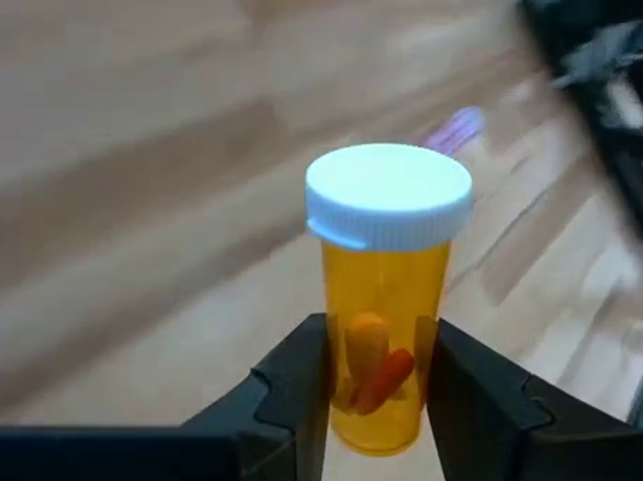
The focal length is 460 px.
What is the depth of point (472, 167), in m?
0.396
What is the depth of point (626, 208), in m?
0.555
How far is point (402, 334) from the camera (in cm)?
8.5
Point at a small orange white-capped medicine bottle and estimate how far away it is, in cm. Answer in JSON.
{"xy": [390, 203], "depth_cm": 7.1}
